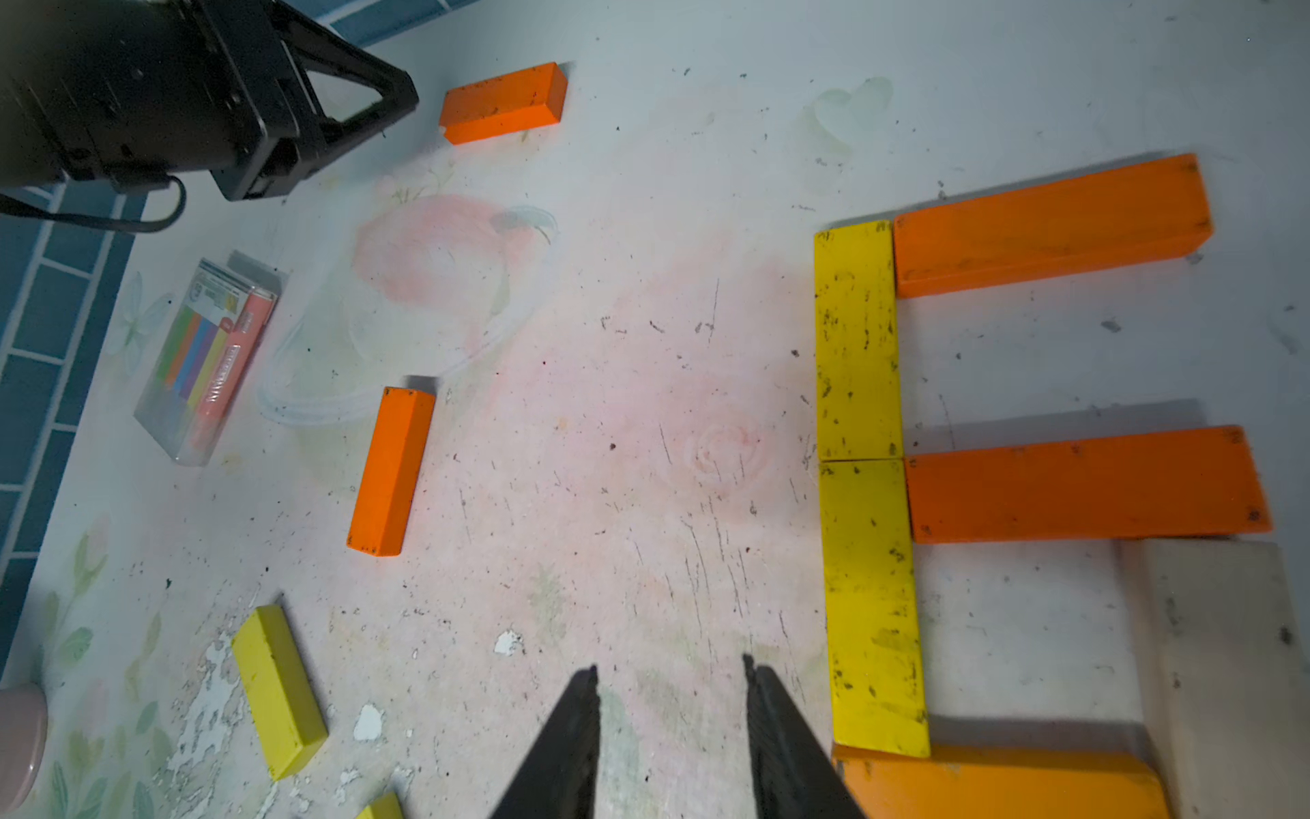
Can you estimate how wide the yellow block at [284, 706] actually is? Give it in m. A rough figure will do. approx. 0.04m
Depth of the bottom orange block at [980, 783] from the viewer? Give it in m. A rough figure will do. approx. 0.14m
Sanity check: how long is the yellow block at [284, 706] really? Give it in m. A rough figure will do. approx. 0.09m
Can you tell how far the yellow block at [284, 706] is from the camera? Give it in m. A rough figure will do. approx. 0.26m
